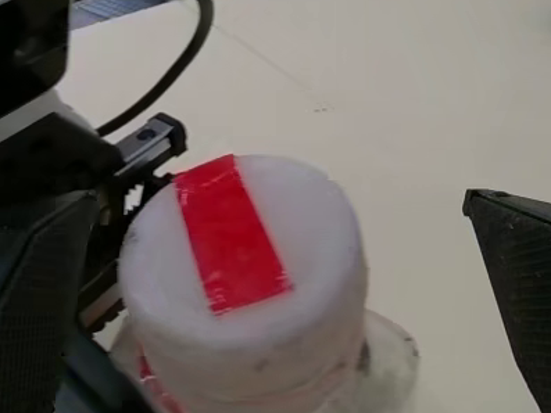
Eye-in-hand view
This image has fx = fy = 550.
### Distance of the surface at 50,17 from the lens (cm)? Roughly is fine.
approximately 11 centimetres

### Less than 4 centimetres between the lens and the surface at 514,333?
no

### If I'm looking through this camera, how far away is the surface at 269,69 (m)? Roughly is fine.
approximately 0.51 metres

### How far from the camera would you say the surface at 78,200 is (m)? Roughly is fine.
approximately 0.09 metres

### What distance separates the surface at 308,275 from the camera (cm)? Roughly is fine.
approximately 9 centimetres

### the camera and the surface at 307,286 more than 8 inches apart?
no

